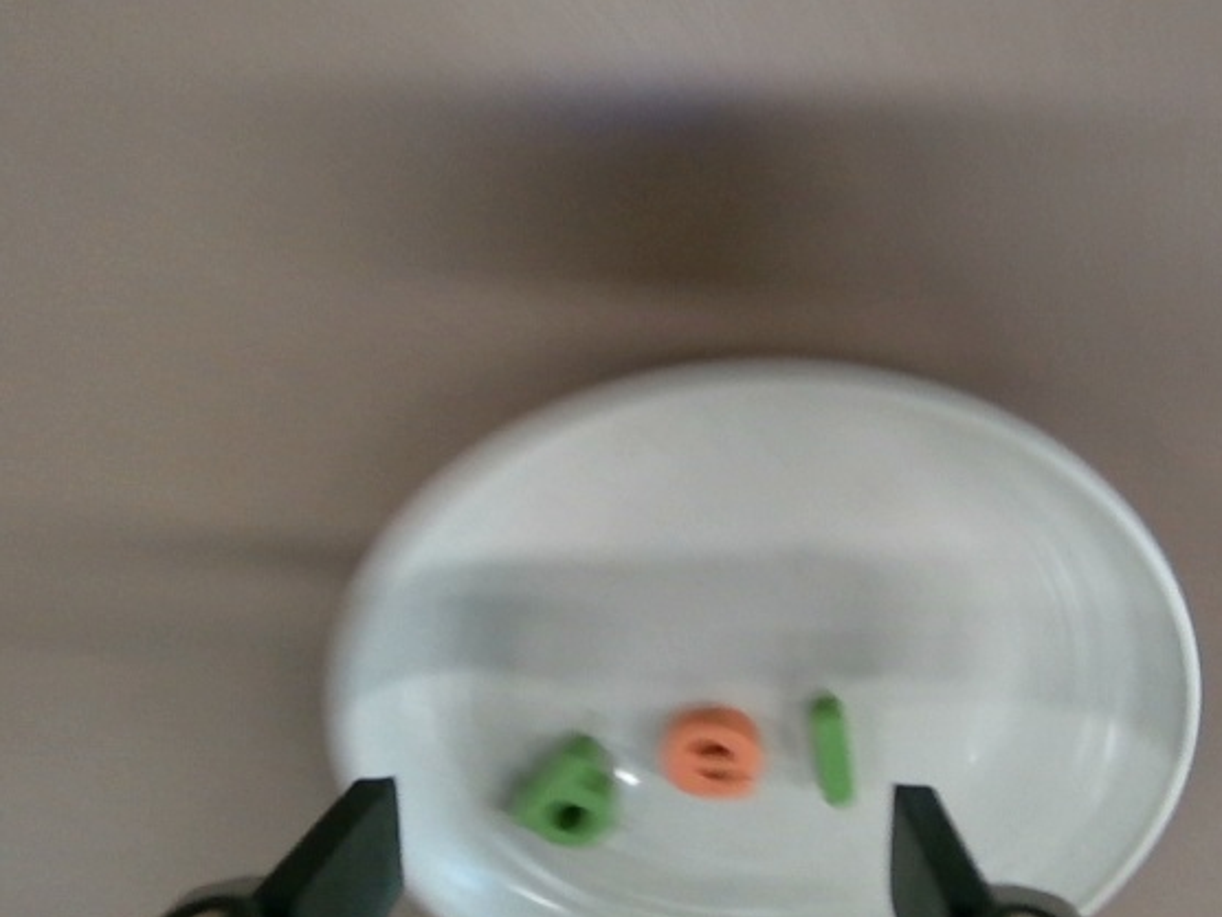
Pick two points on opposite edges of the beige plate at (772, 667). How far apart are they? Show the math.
Real size ≈ 19.4 cm
Edge pixels: (328, 690), (1201, 690)
Size in the image = 1201 - 328 = 873 px
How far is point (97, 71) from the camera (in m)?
0.156
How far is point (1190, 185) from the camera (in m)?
0.164
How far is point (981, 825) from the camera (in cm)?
23.0
